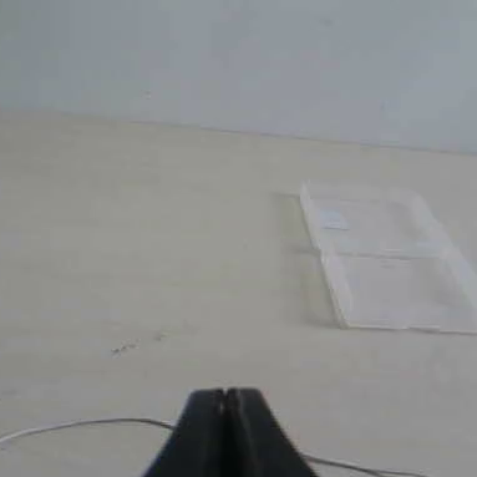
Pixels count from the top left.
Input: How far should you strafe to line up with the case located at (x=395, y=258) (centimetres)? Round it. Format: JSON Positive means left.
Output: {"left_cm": -14}
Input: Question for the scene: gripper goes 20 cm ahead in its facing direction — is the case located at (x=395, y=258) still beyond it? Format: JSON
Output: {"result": true}
